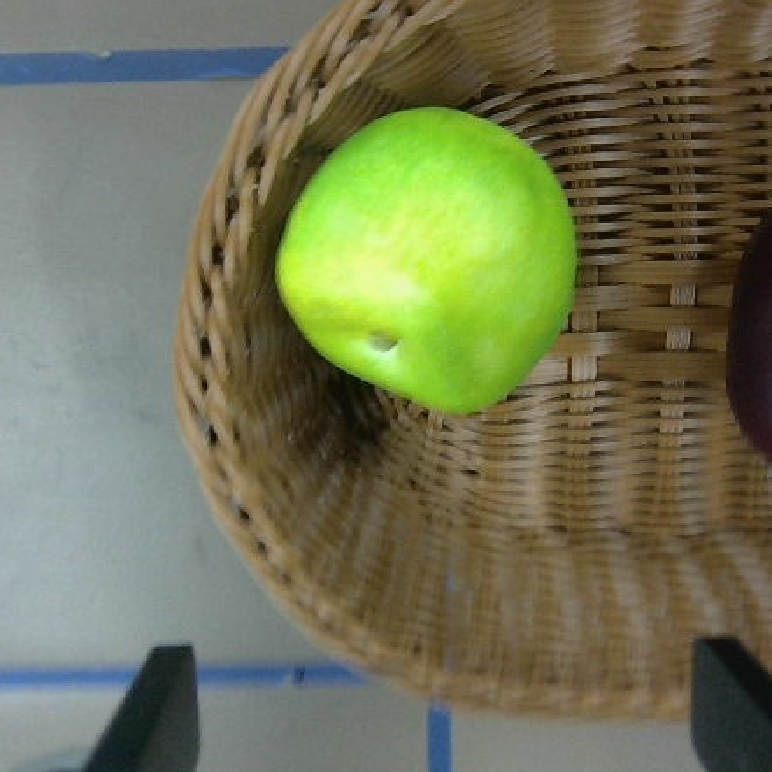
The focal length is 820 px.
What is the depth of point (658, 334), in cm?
28.1
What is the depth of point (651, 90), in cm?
26.1
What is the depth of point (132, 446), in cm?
30.6
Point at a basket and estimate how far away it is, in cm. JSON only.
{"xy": [528, 555], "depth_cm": 29.5}
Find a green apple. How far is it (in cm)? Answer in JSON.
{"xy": [428, 250], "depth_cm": 20.4}
